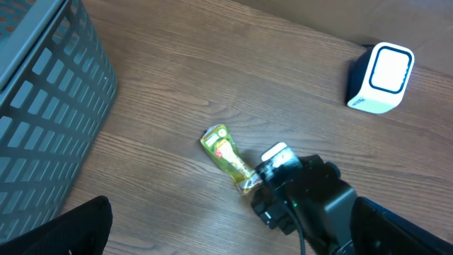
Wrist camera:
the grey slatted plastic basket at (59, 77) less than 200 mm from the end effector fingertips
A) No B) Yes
A
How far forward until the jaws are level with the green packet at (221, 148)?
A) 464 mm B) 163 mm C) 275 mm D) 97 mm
C
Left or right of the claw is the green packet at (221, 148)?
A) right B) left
B
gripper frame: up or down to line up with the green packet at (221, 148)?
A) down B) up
A
